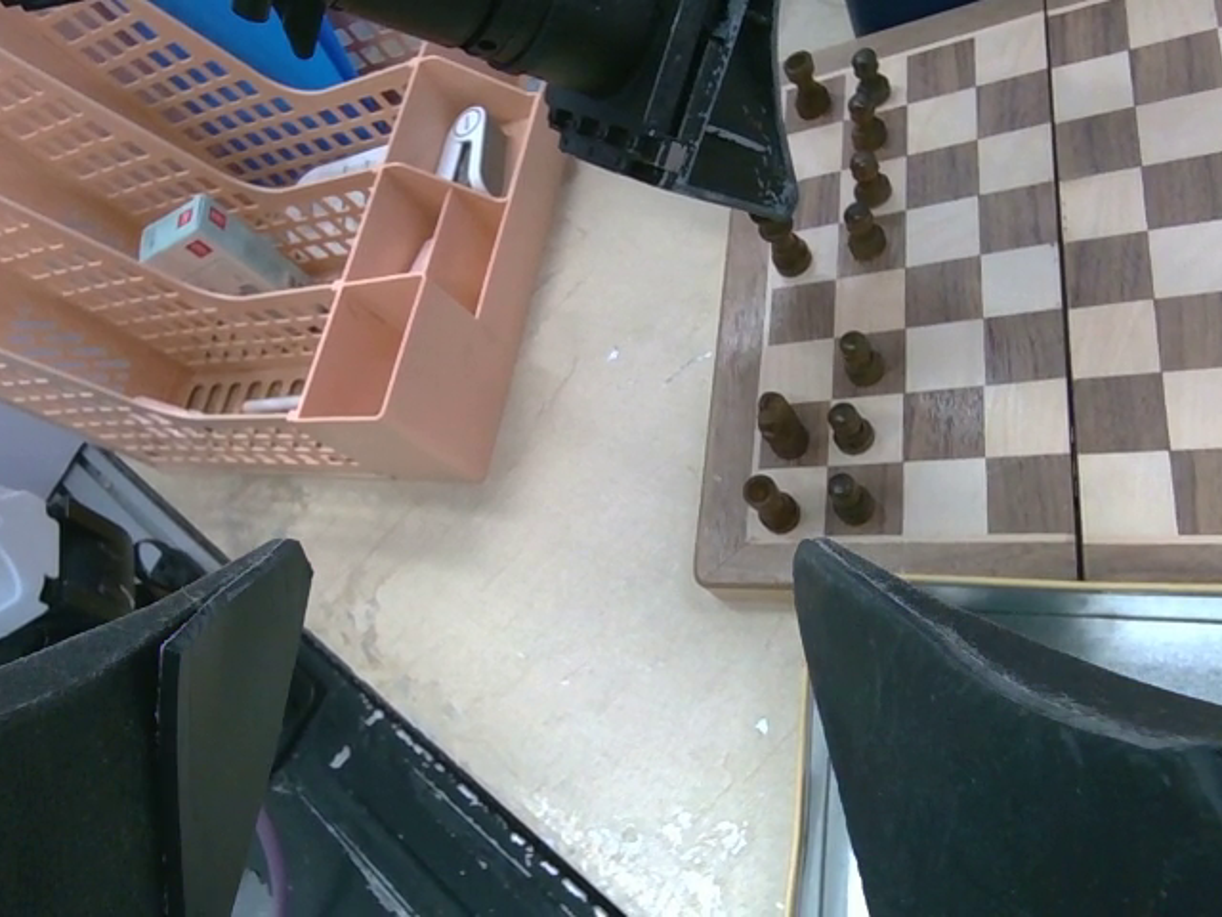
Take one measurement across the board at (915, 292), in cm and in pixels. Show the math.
Actual size ≈ 14.1 cm
Edges: (724, 298), (1060, 289)
Size in the image = sqrt((1060 - 724)^2 + (298 - 289)^2) = 336 px
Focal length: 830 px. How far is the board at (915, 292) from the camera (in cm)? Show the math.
Depth = focal length * actual size / size in the image = 830 * 14.1 / 336 = 34.8 cm
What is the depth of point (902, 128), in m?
0.39
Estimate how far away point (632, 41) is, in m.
0.27
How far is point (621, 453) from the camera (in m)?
0.43
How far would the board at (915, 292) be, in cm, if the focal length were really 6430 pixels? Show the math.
Depth = focal length * actual size / size in the image = 6430 * 14.1 / 336 = 269.8 cm
